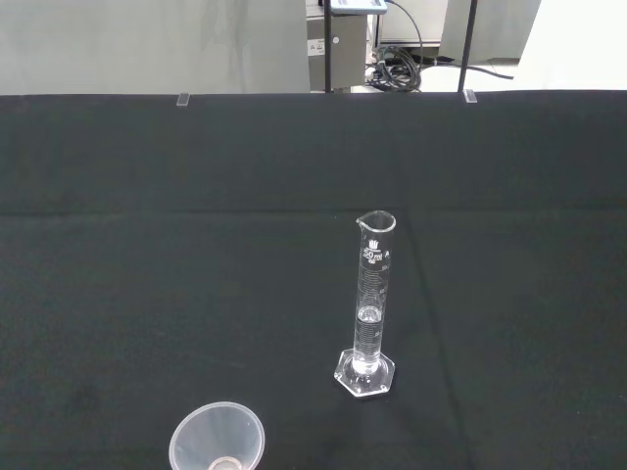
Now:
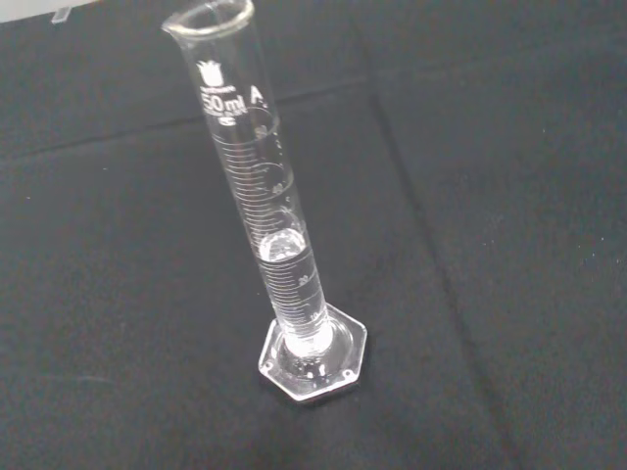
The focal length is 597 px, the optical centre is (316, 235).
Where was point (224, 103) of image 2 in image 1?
[374, 255]
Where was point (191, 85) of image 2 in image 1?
[286, 181]
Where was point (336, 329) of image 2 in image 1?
[380, 362]
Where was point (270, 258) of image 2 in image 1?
[362, 318]
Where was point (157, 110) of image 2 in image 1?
[263, 195]
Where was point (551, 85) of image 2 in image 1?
[519, 236]
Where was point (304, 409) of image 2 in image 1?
[357, 401]
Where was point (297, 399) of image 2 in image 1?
[355, 395]
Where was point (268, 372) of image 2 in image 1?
[339, 378]
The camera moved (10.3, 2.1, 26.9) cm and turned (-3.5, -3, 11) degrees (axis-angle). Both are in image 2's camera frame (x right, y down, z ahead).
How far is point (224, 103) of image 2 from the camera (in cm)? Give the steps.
Same point in image 1: (374, 255)
Lens distortion: small
With the camera's turn undone = (374, 255) rotated by (3.5, 3, -11) degrees = (405, 204)
Parallax in x = 405 - 224 = 181 px
Pixels from centre = 405 - 316 = 89 px
Depth = (focal length · move right - pixels from centre · move ahead) / parallax = (597 · 10.3 - 89 · 26.9) / 181 = (6149.1 - 2394.1) / 181 = 3755 / 181 = 20.7 cm
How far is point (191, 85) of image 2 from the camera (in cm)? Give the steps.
Same point in image 1: (286, 181)
Lens distortion: small
With the camera's turn undone = (286, 181) rotated by (3.5, 3, -11) degrees = (304, 148)
Parallax in x = 304 - 191 = 113 px
Pixels from centre = 304 - 316 = -12 px
Depth = (focal length · move right - pixels from centre · move ahead) / parallax = (597 · 10.3 - (-12) · 26.9) / 113 = (6149.1 - (-322.8)) / 113 = 6471.9 / 113 = 57.3 cm
